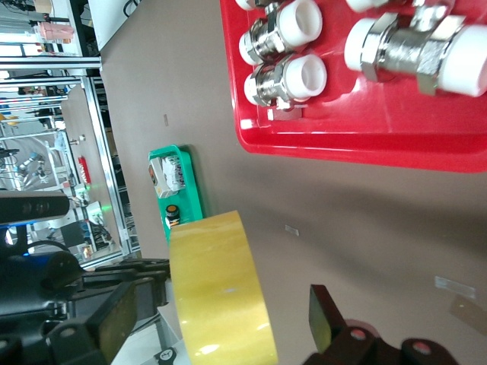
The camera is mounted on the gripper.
[request] What left/right and up/down correction puts the plain red tray at (x=362, y=121) dead ahead of the jaws (centimetres)? A rough figure will do.
[reply] 13 to the right, 11 up
[request] How far ahead along the tool axis is the plain red tray at (x=362, y=121) from the TCP (centimetres)? A rough figure will do. Number only.
[reply] 14
